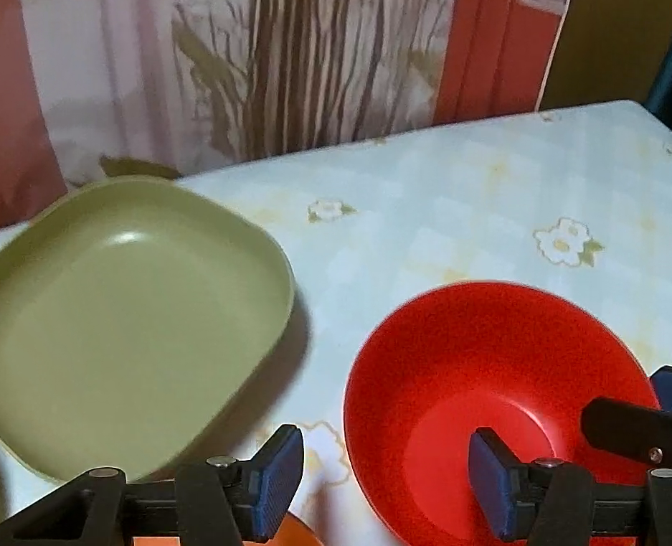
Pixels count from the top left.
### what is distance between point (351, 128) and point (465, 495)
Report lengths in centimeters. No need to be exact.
The distance is about 29 cm.

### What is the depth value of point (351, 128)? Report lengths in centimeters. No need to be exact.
40 cm from the camera.

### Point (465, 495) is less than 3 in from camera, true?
no

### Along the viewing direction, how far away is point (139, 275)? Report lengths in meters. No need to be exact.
I'd estimate 0.25 m.

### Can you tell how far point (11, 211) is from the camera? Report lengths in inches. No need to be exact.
Roughly 14 in from the viewpoint.

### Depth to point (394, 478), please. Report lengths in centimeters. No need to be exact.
It's about 19 cm away.

